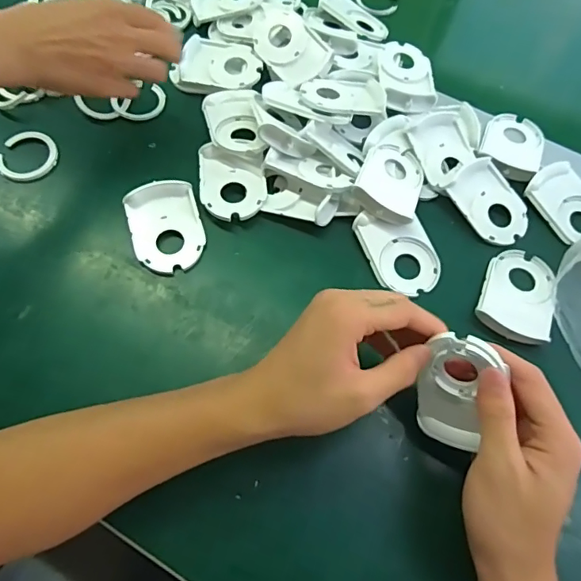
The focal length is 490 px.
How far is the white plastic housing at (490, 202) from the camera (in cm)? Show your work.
Endpoints: (458, 166), (516, 240)
Real size ~ 8.5 cm
Size in pixels = sqrt((516 - 458)**2 + (240 - 166)**2) = 94 px
Depth = focal length * real size / size in pixels = 490 * 8.5 / 94 = 44.3 cm
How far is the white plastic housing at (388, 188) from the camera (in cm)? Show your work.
Endpoints: (404, 154), (376, 216)
Real size ~ 6.0 cm
Size in pixels = sqrt((404 - 376)**2 + (216 - 154)**2) = 68 px
Depth = focal length * real size / size in pixels = 490 * 6.0 / 68 = 43.2 cm
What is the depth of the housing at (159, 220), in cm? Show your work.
Endpoints: (146, 183), (172, 275)
Real size ~ 8.0 cm
Size in pixels = sqrt((172 - 146)**2 + (275 - 183)**2) = 96 px
Depth = focal length * real size / size in pixels = 490 * 8.0 / 96 = 40.8 cm
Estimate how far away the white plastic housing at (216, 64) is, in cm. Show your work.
Endpoints: (180, 60), (261, 78)
Real size ~ 8.4 cm
Size in pixels = sqrt((261 - 180)**2 + (78 - 60)**2) = 83 px
Depth = focal length * real size / size in pixels = 490 * 8.4 / 83 = 49.6 cm
